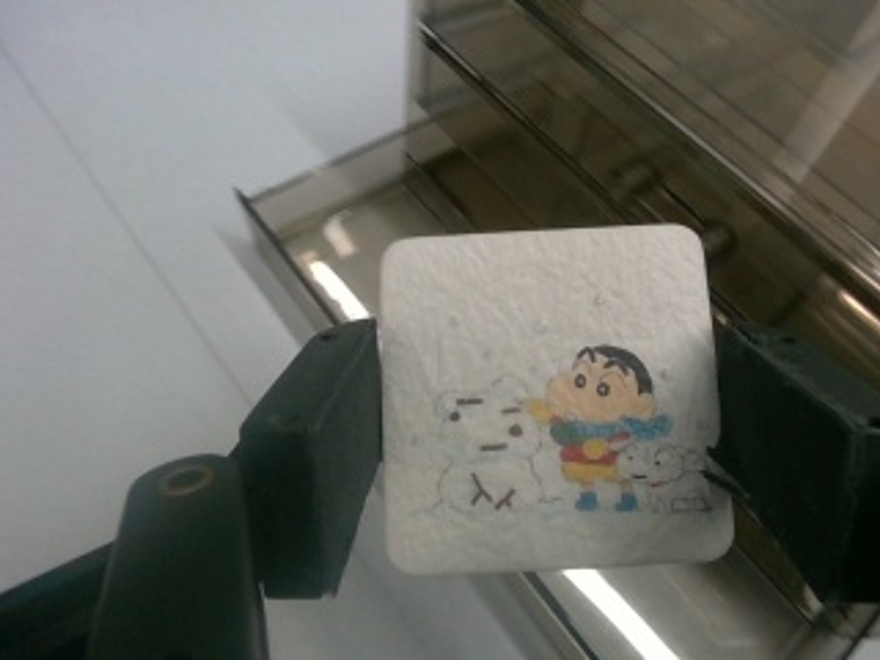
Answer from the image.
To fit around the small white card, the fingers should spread 4.9 centimetres.
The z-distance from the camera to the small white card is 8.8 centimetres.
